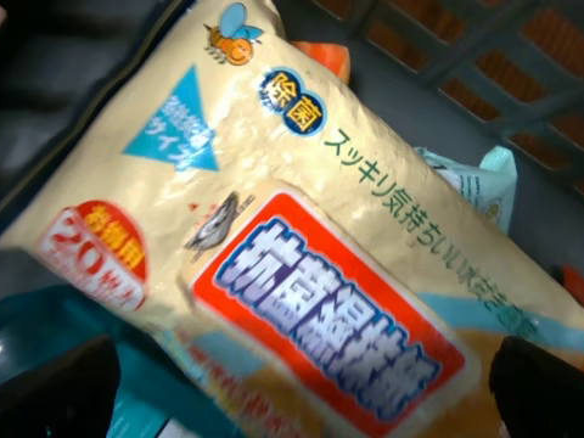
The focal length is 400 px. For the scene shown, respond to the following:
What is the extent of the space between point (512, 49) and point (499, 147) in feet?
0.20

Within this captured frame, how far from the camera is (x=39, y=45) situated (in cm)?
15.4

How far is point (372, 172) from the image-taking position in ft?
0.38

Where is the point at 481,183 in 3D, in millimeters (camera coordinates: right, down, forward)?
(79, -15, 163)

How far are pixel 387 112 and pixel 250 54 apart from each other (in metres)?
0.08

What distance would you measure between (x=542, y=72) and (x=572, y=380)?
0.09 m

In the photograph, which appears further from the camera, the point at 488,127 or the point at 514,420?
the point at 488,127

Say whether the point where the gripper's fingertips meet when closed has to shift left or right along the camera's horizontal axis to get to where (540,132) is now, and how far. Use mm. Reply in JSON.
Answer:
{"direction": "right", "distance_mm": 91}

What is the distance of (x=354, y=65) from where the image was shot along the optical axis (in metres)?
0.17

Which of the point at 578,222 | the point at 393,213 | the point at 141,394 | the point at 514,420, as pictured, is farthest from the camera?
the point at 578,222

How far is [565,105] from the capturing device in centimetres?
12.4

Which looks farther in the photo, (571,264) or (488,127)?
(571,264)

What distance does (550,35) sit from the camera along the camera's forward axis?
0.10 meters

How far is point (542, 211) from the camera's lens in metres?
0.18

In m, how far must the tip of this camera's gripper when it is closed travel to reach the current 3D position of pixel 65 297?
0.10

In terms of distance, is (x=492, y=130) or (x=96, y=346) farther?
(x=492, y=130)

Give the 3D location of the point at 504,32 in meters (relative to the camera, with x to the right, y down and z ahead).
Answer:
(0.061, -0.054, 0.111)

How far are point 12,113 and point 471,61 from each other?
17.2 cm

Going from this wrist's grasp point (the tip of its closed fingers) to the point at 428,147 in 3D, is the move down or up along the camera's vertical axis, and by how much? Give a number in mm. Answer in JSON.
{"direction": "up", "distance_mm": 66}

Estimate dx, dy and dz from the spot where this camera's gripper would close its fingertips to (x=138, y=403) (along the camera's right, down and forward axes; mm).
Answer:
(-54, 28, 39)

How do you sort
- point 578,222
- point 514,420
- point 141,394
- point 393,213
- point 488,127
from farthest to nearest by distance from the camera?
point 578,222
point 488,127
point 141,394
point 393,213
point 514,420

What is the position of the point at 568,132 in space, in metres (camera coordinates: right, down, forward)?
(0.098, -0.031, 0.135)

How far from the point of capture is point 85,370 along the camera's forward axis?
86mm

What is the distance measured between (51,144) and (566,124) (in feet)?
0.63

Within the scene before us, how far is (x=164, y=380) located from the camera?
14.5 cm

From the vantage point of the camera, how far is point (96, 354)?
3.60 inches
